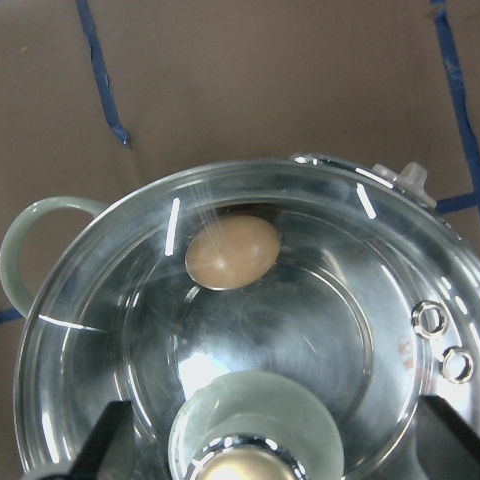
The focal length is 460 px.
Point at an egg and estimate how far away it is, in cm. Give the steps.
Pixel: (231, 254)
Endpoints: (187, 252), (278, 252)
Apparent size = 278 - 187 = 91 px
Real size ≈ 5.4 cm
Depth = focal length * real size / apparent size = 460 * 5.4 / 91 = 27.3 cm
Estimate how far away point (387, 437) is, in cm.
29.0
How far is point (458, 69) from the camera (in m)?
0.312
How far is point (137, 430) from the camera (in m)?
0.300
